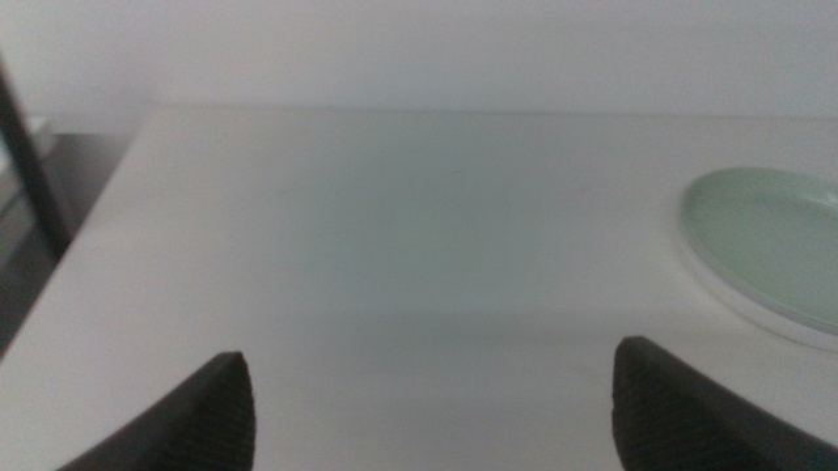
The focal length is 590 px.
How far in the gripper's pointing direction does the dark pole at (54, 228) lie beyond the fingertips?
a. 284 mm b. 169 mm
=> a. 284 mm
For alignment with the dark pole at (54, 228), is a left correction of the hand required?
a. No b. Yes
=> b. Yes
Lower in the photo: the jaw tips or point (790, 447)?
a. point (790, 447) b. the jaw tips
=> a. point (790, 447)
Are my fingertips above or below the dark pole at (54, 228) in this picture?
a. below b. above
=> a. below
